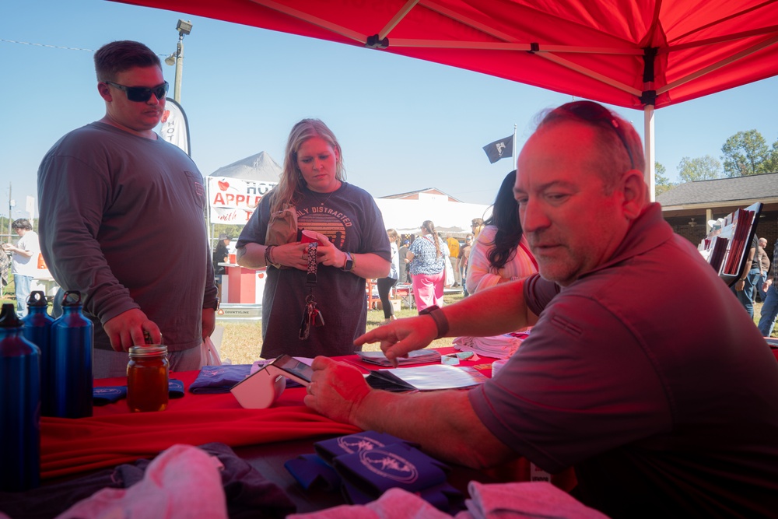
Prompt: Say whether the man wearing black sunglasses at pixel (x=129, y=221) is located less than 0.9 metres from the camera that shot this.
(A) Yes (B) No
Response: (B) No

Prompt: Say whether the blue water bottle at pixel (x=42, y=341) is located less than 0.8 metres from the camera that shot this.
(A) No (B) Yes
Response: (A) No

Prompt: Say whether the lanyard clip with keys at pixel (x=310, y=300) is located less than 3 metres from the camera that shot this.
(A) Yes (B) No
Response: (A) Yes

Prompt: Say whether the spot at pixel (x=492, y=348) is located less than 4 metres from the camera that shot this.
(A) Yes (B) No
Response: (A) Yes

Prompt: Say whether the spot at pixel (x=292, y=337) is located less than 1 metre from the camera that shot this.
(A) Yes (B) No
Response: (B) No

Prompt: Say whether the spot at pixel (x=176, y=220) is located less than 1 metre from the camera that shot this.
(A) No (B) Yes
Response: (A) No

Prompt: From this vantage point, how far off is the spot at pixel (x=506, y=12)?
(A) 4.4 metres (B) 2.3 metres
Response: (B) 2.3 metres

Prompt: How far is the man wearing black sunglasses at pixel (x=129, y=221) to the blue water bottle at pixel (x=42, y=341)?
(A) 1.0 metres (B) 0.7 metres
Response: (B) 0.7 metres

